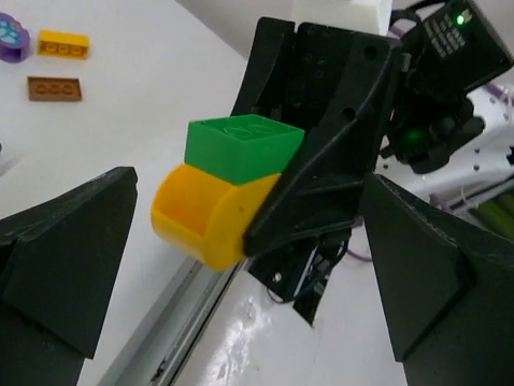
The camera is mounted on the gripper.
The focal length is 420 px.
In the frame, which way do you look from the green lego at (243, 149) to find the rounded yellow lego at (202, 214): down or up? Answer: Down
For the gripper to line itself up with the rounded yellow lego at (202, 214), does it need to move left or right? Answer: Left
